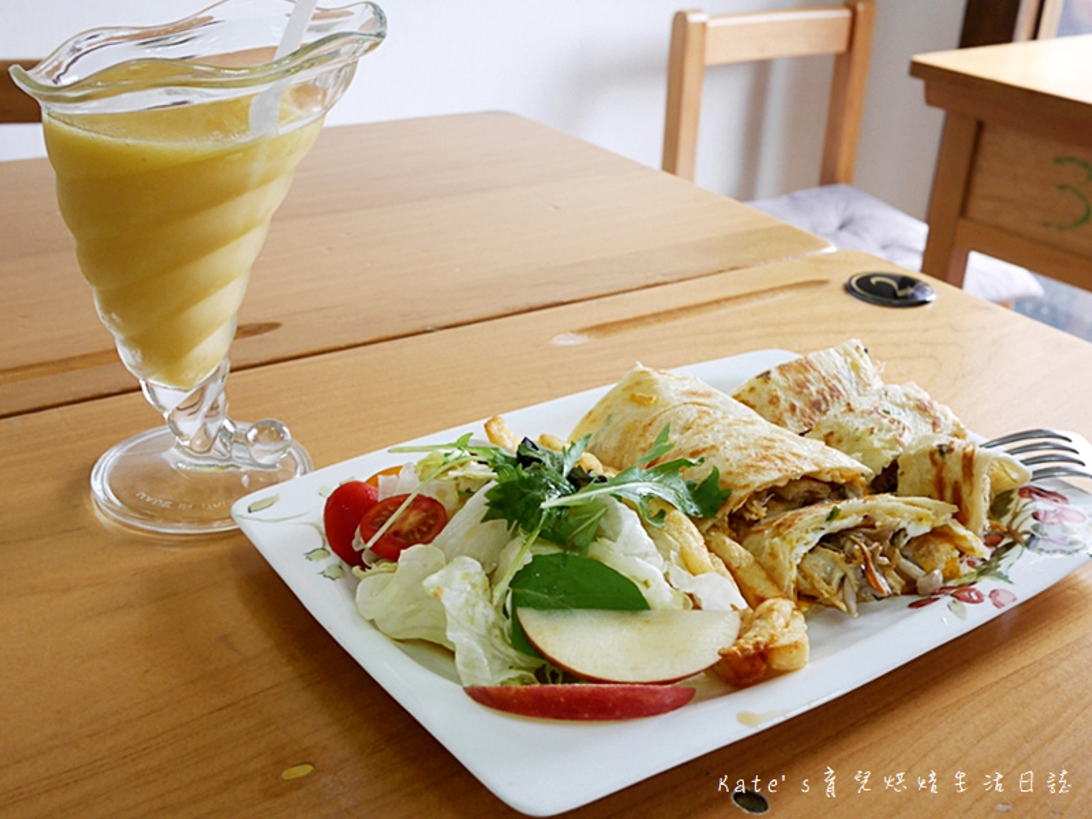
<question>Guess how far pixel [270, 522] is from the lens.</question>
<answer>Depth: 57.7 centimetres.</answer>
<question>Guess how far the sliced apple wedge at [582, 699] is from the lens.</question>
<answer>Depth: 49.1 centimetres.</answer>
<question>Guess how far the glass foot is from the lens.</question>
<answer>Depth: 62.7 centimetres.</answer>
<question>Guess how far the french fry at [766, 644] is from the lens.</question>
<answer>Depth: 51.0 centimetres.</answer>
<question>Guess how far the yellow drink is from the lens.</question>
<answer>Depth: 56.7 centimetres.</answer>
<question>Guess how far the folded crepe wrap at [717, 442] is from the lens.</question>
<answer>Depth: 60.6 centimetres.</answer>
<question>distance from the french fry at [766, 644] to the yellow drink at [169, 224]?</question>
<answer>About 24.8 centimetres, straight-line.</answer>
